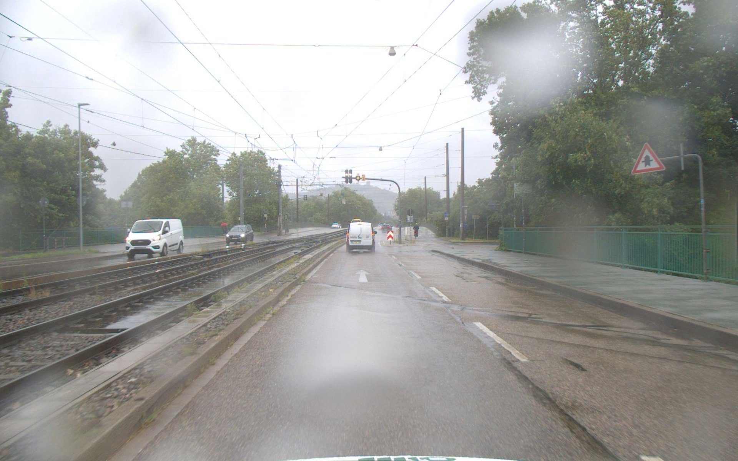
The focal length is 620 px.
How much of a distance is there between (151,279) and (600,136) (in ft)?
63.6

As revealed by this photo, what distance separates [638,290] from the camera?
13.3 m

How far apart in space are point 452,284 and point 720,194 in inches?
1074

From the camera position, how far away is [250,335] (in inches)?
350

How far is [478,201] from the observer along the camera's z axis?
73.0m

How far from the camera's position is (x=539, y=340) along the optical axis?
852cm

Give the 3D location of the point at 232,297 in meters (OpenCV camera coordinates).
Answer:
(-2.80, 1.33, 12.19)

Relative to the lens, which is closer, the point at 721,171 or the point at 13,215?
the point at 721,171

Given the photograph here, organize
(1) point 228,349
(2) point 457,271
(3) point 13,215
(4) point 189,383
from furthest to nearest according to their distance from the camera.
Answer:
(3) point 13,215 > (2) point 457,271 > (1) point 228,349 > (4) point 189,383

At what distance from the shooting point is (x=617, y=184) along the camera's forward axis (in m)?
26.2

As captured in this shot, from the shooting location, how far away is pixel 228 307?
33.8 feet

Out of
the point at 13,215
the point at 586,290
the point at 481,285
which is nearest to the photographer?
the point at 586,290

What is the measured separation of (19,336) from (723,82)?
42407 millimetres

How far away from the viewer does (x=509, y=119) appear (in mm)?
37419

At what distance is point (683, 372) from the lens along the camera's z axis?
22.1 feet

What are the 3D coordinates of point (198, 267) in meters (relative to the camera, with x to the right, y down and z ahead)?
(-6.86, 1.49, 24.06)

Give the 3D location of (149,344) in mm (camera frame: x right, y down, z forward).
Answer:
(-2662, 1322, 7322)

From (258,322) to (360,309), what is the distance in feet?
7.22

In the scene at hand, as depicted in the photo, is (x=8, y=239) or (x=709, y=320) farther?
(x=8, y=239)

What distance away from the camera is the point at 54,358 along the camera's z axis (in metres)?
7.43

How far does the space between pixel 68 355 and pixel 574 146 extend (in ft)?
81.7

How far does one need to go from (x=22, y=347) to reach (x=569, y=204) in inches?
1014

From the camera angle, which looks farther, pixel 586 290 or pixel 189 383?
pixel 586 290
